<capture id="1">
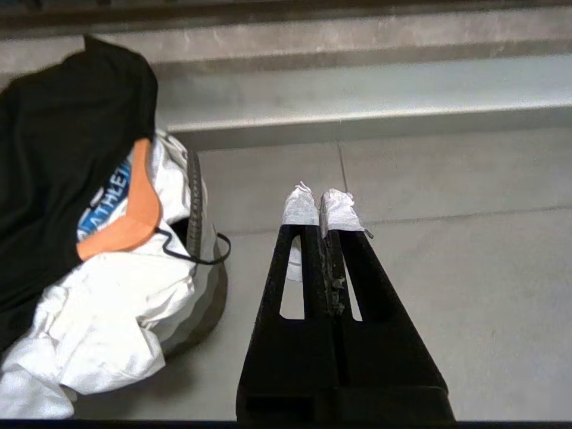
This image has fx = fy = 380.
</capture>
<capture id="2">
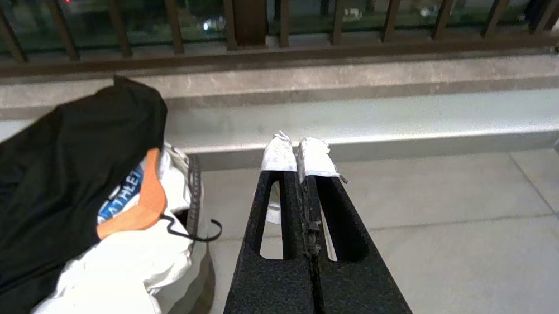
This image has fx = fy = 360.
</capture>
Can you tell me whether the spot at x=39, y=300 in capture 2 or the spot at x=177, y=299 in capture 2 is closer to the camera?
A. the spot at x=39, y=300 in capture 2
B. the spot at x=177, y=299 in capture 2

A

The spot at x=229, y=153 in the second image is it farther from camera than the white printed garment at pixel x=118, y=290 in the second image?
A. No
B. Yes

B

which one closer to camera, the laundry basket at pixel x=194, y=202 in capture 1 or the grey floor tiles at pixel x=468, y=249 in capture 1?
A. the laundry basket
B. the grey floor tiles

A

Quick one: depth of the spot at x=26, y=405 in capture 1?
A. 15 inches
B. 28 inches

A

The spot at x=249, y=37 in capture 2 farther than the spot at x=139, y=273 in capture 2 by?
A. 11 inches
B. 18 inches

B

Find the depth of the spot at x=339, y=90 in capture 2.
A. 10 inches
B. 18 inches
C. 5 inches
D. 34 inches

D

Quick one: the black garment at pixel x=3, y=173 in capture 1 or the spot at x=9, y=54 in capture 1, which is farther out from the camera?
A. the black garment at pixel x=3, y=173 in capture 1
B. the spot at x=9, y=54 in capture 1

B

